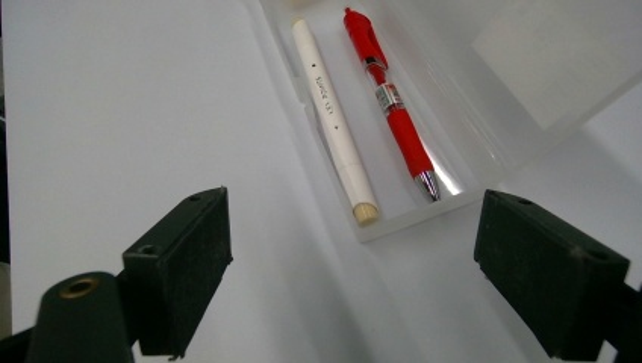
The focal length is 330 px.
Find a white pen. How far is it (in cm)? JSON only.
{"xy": [344, 155], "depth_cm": 16.2}
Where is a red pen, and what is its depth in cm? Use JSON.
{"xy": [355, 20], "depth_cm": 20.7}
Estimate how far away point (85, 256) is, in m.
0.17
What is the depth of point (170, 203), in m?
0.17
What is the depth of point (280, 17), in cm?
23.3
